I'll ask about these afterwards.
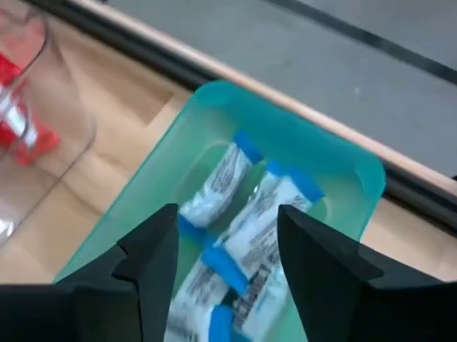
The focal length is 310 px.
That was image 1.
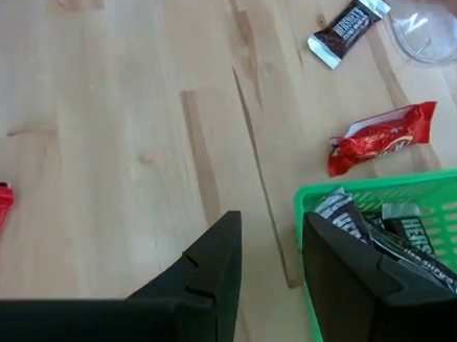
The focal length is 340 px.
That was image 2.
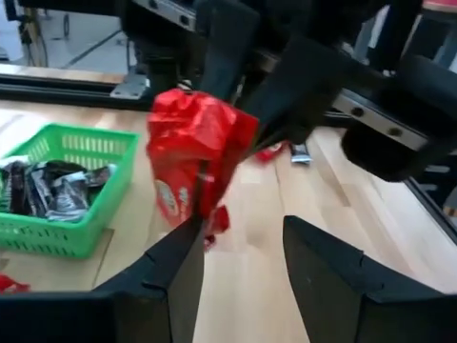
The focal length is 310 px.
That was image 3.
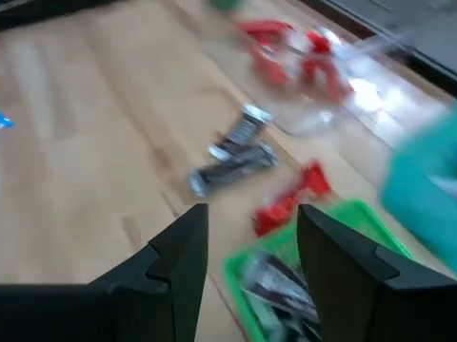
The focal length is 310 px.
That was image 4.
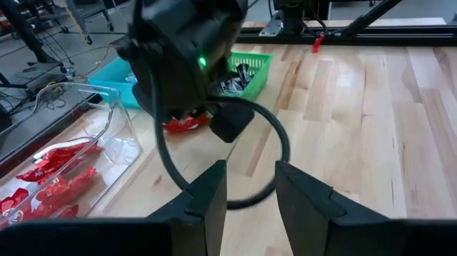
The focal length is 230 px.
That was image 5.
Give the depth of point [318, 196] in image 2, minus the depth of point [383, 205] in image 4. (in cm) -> -9.8
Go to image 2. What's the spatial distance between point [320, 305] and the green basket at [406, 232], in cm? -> 15.7
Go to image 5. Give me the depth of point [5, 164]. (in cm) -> 39.1
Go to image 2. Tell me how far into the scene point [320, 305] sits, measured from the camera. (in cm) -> 8.6
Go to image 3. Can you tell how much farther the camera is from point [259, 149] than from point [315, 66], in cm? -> 2.5
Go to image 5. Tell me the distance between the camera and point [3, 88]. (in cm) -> 271.5
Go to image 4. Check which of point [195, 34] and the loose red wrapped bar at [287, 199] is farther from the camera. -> point [195, 34]
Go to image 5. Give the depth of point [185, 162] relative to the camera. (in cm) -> 35.2
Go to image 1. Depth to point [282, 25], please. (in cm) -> 155.5
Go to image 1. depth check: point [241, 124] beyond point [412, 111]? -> No.
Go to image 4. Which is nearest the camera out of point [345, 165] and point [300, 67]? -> point [345, 165]
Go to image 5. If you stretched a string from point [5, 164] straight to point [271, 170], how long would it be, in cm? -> 44.5
